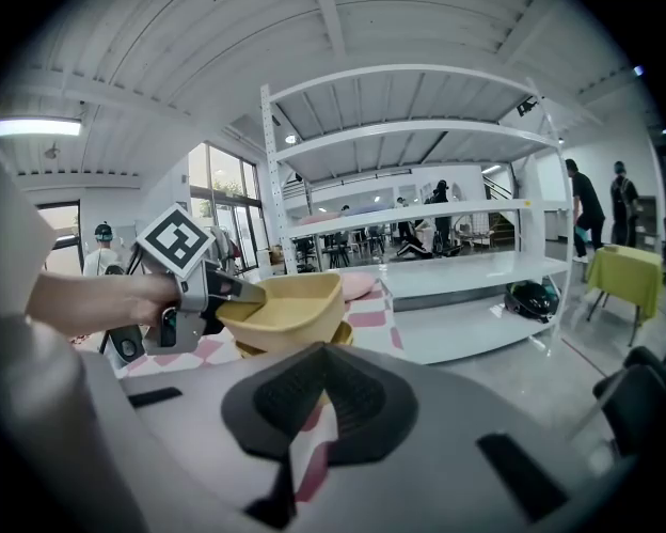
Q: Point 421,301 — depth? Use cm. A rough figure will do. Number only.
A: 110
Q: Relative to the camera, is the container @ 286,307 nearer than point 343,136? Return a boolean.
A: true
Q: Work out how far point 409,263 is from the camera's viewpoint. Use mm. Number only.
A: 1238
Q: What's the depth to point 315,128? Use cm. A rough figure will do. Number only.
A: 107
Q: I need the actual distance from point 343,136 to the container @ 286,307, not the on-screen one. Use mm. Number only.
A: 823
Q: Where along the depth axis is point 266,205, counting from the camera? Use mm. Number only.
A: 5772
